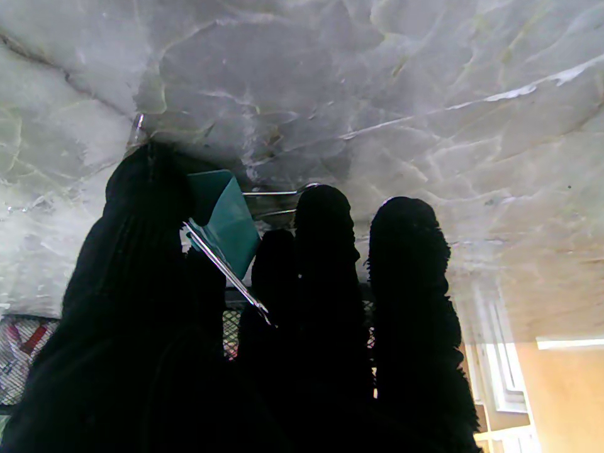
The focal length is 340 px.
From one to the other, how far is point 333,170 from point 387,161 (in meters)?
0.017

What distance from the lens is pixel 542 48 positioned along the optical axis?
2.98 inches

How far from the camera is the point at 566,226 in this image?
0.489 ft

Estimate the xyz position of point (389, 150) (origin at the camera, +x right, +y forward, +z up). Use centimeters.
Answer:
(2.5, 10.4, 2.2)

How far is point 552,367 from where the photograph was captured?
39.4cm

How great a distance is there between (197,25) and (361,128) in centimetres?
4.8

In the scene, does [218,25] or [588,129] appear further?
[588,129]

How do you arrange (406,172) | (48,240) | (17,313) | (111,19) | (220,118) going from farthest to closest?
(17,313), (48,240), (406,172), (220,118), (111,19)

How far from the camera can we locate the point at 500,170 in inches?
4.49

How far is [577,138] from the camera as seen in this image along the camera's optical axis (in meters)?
0.101

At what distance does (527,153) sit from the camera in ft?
0.350

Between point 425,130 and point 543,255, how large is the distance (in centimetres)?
12.2

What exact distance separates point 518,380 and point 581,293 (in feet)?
0.704

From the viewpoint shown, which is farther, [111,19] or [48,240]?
[48,240]

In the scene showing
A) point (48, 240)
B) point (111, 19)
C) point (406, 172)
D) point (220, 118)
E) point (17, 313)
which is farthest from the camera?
point (17, 313)

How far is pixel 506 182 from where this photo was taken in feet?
0.394

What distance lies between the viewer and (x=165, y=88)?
0.081 m

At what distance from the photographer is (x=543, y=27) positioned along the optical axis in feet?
0.235

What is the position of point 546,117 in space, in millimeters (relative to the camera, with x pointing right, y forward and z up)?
(62, 94, 28)

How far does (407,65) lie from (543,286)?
0.669 ft

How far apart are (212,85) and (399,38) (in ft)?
0.139

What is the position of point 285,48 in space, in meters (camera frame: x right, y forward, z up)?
(-0.004, 0.074, 0.038)
